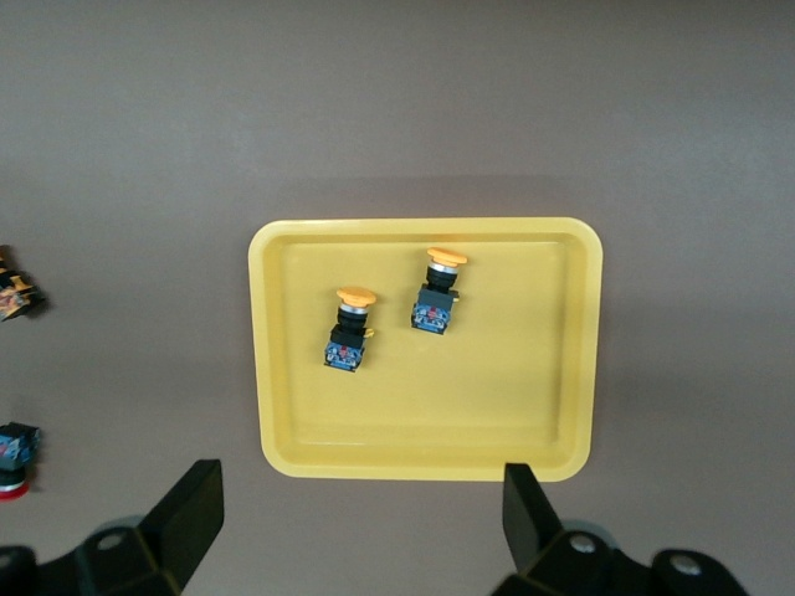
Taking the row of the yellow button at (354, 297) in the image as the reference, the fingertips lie below it.
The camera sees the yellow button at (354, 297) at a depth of 18.0 inches.
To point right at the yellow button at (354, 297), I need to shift 1.2 inches left and 1.1 inches up.
